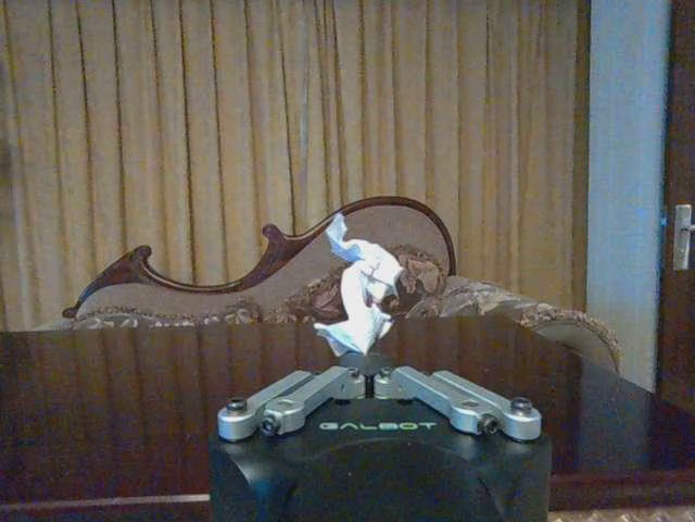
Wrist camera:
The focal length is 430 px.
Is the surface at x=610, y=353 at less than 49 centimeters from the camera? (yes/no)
no

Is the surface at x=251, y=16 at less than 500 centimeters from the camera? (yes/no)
yes

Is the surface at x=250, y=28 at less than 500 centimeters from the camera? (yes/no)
yes

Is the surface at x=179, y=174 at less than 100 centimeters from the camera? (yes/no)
no

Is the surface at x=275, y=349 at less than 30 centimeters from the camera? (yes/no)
no

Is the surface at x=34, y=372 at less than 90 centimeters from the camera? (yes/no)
yes

